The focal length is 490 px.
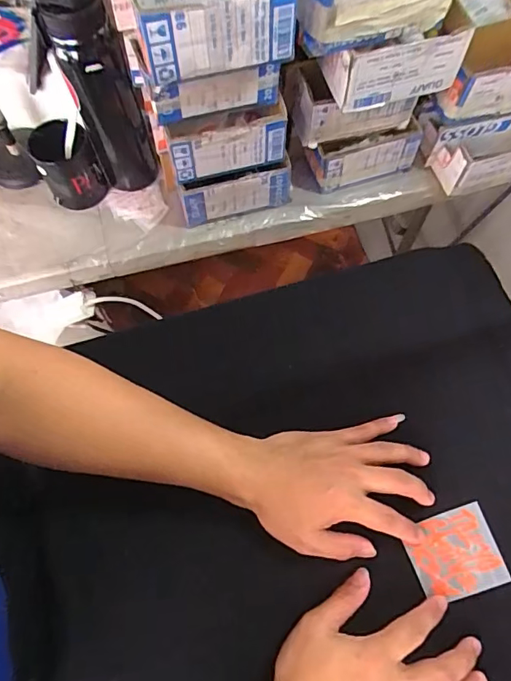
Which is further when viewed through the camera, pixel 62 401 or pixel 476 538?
pixel 476 538

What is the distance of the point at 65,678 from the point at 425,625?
0.29 m

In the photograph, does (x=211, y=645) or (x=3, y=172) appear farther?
(x=3, y=172)

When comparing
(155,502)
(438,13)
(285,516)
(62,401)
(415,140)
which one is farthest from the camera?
(415,140)

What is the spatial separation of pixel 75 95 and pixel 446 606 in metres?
0.69

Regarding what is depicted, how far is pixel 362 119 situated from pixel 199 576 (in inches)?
23.20

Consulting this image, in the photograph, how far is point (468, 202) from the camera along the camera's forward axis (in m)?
0.86

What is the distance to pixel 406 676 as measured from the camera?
0.36 m

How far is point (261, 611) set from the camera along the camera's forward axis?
0.41 metres

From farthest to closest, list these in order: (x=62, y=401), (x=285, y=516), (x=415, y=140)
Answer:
(x=415, y=140) → (x=285, y=516) → (x=62, y=401)

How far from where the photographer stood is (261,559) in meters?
0.42

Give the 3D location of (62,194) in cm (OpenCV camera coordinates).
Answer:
(-28.6, -21.6, 73.3)

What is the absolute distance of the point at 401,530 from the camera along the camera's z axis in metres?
0.42

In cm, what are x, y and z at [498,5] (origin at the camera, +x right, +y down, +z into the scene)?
(35.0, -48.2, 70.2)

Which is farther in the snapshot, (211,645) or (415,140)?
(415,140)

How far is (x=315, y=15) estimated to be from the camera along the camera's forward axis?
49.5cm

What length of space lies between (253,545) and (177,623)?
0.09m

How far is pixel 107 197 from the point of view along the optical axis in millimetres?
745

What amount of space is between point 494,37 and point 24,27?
68.2cm

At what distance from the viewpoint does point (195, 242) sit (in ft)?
2.38

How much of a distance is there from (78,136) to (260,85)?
10.89 inches

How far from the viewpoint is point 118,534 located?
433 millimetres

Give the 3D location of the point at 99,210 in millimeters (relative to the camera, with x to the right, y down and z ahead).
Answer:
(-235, -195, 743)
